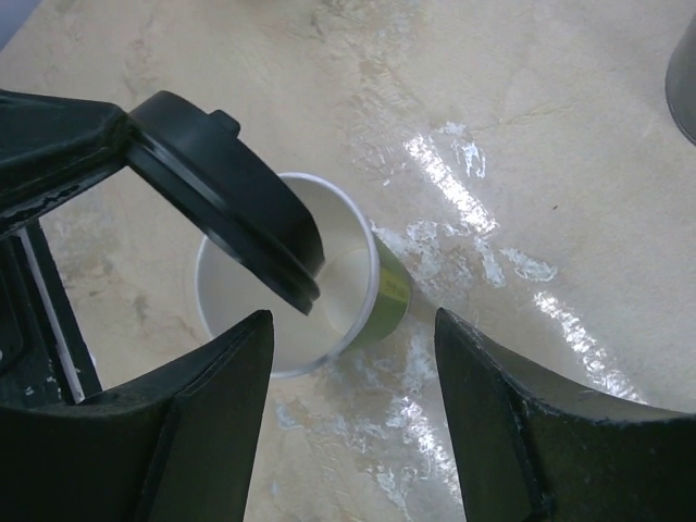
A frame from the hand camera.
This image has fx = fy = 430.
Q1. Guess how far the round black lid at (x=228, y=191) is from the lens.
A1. Approximately 10.3 centimeters

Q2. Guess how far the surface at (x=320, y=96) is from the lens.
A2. Approximately 32.1 centimeters

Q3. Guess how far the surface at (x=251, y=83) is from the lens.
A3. Approximately 34.8 centimeters

